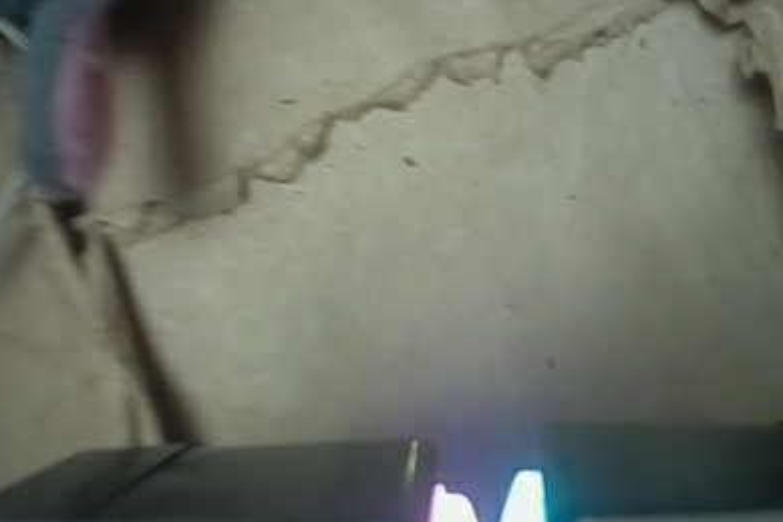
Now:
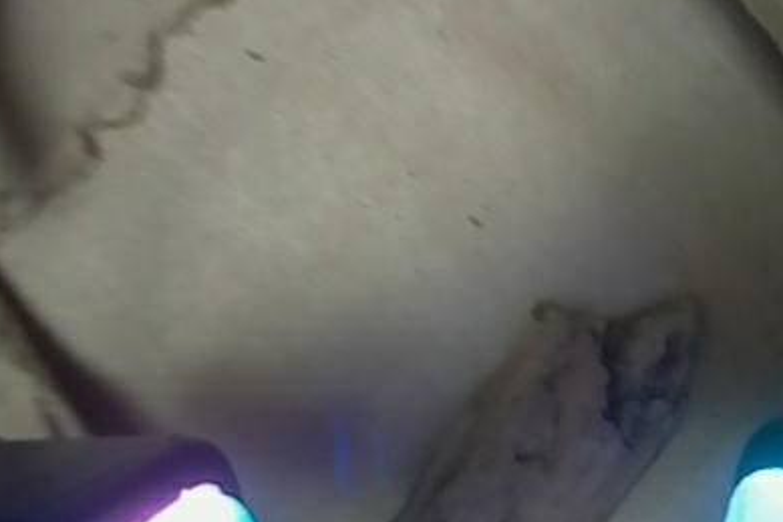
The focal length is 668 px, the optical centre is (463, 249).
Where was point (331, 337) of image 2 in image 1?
[393, 420]
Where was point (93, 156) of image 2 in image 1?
[242, 198]
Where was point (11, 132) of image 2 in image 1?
[175, 153]
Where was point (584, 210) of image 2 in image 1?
[645, 381]
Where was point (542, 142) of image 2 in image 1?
[628, 313]
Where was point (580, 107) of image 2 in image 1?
[668, 295]
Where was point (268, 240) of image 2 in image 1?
[368, 320]
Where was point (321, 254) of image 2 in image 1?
[409, 347]
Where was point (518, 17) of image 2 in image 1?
[640, 204]
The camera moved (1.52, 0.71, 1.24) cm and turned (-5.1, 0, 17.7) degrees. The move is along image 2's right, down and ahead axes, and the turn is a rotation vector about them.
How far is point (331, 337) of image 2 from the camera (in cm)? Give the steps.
Same point in image 1: (393, 420)
Lens distortion: small
Corrected for the turn = (393, 420) rotated by (5.1, 0, -17.7) degrees = (440, 372)
Parallax in x = 440 − 331 = 109 px
Pixels from centre = 440 − 463 = -23 px
Depth = (focal length × move right − pixels from centre × move ahead) ÷ parallax = (668 × 1.52 − (-23) × 1.24) ÷ 109 = (1015.36 − (-28.52)) ÷ 109 = 1043.88 ÷ 109 = 9.6 cm
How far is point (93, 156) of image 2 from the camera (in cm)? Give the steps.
Same point in image 1: (242, 198)
Lens distortion: too large to triangulate
Depth ≈ 9.3 cm
